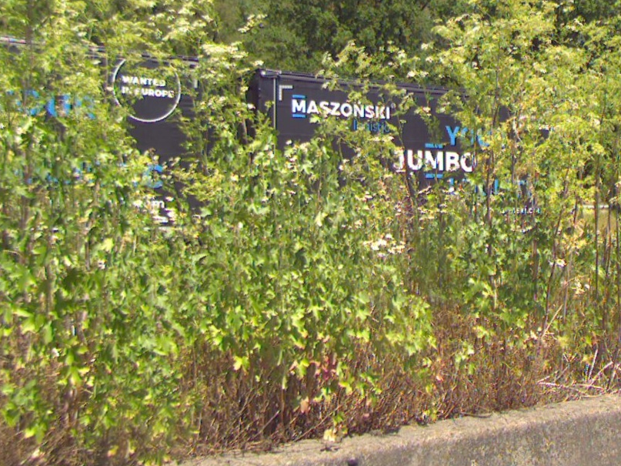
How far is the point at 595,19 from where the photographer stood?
10.3 ft

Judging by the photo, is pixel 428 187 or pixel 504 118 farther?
pixel 428 187

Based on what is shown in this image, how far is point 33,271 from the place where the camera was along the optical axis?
8.86 ft

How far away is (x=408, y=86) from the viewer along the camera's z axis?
3.05m

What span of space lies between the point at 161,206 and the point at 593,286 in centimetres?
194

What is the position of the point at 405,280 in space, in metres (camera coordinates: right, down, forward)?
(0.42, 0.20, 3.30)

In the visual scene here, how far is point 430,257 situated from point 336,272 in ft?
1.33

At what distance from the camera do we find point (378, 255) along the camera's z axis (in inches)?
123

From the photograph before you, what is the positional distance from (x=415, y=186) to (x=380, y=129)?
1.16ft

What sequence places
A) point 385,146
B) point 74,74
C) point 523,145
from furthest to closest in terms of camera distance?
point 385,146 > point 523,145 > point 74,74

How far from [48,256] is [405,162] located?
1.57 meters

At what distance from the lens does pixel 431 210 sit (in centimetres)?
345

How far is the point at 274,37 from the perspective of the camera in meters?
51.9

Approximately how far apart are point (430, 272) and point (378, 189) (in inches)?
23.3

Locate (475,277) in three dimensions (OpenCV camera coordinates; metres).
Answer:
(0.63, 0.16, 2.83)

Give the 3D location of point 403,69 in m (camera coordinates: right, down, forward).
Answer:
(0.39, -0.65, 3.07)

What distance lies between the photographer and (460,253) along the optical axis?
8.98ft

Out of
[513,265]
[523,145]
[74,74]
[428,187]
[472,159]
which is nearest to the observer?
[74,74]

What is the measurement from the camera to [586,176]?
3141 mm

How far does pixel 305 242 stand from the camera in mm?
2345

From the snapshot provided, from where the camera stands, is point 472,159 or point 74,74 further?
point 472,159

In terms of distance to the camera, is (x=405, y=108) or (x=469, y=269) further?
(x=405, y=108)

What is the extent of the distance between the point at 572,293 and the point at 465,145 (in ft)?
3.58
